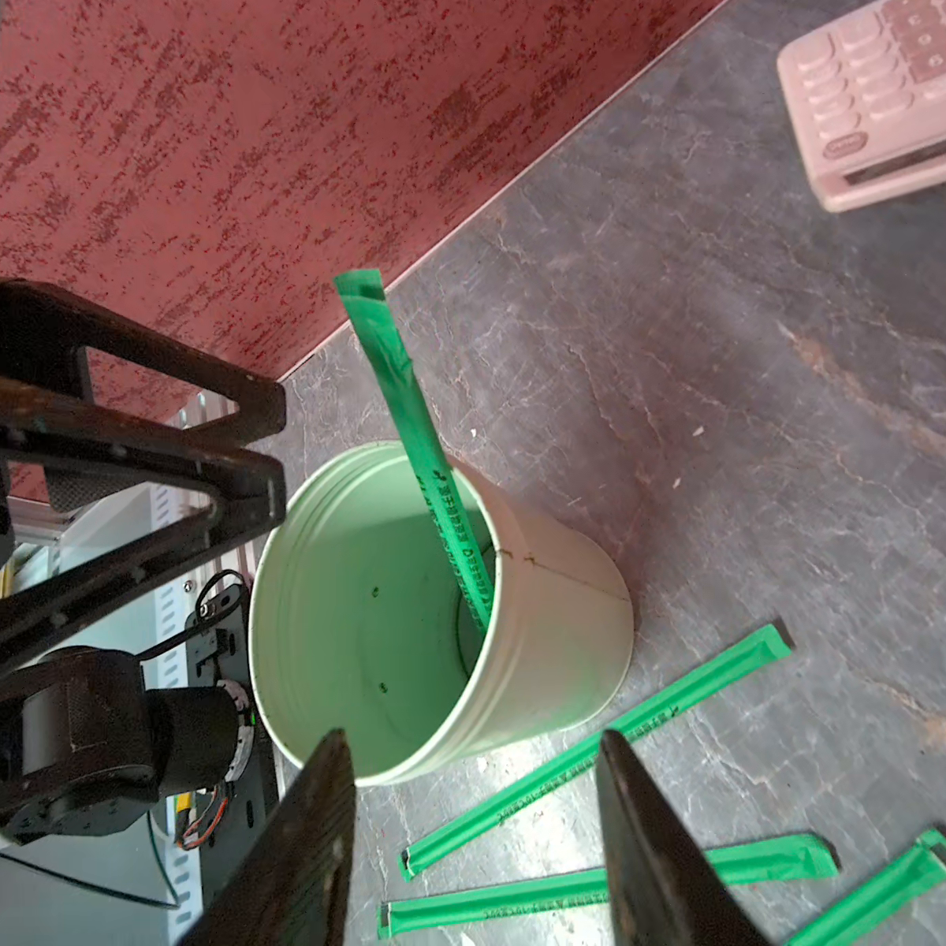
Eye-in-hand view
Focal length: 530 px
(1) If x runs from the photo's left edge rightward, is the green straw at <762, 648>'s x minus the pink calculator at <930, 90>'s x positive?
Solution: no
(2) If you stood facing the lens, would the pink calculator at <930, 90> be on your right compared to the green straw at <762, 648>?
Solution: no
(3) If you faced the camera, which of your ears, left or right, would be farther from the laid straw at <783, 858>?
Solution: right
